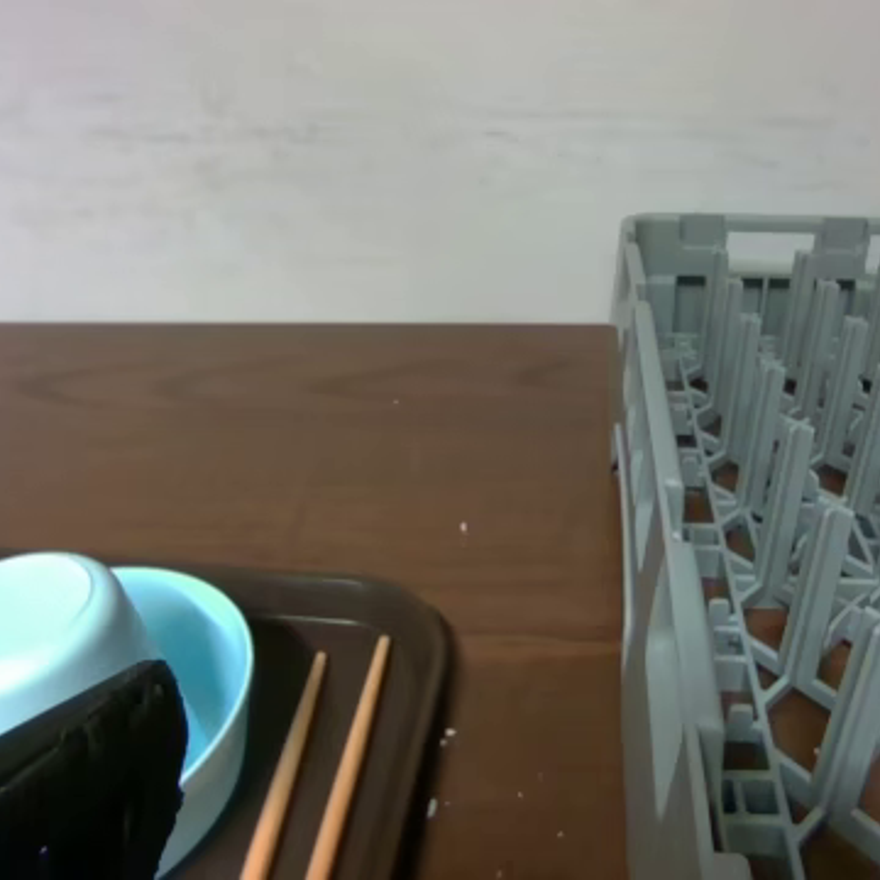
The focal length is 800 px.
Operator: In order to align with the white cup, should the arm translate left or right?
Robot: left
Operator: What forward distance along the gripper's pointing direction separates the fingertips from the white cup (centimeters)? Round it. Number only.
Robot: 10
